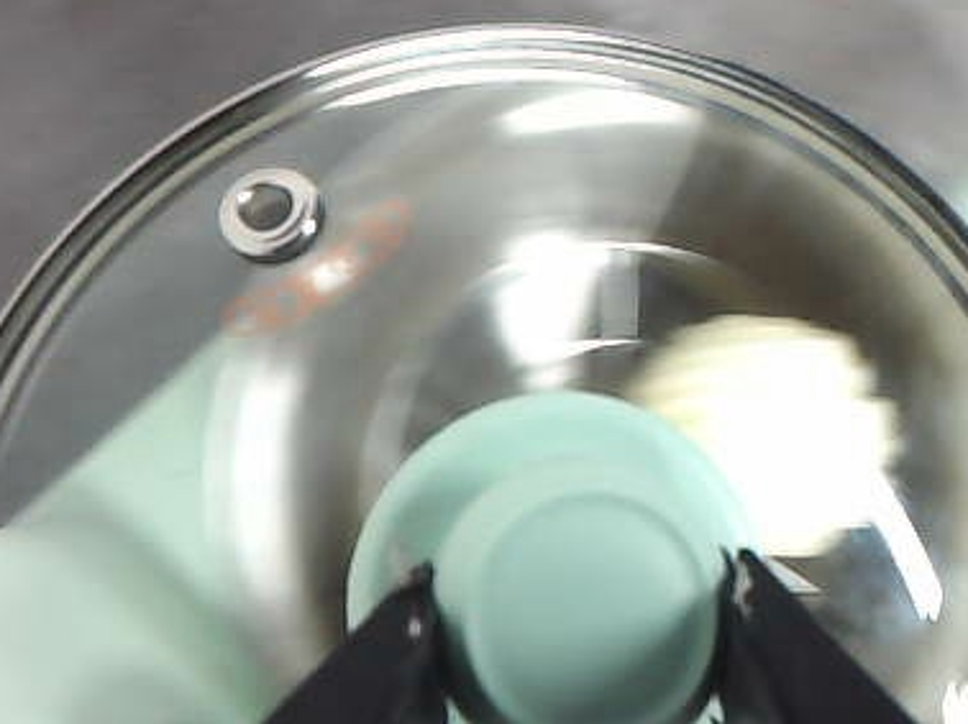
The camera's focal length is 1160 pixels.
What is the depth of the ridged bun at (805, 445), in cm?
16.9
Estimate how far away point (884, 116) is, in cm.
38.7
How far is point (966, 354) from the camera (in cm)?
16.6
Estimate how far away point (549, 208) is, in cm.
17.1
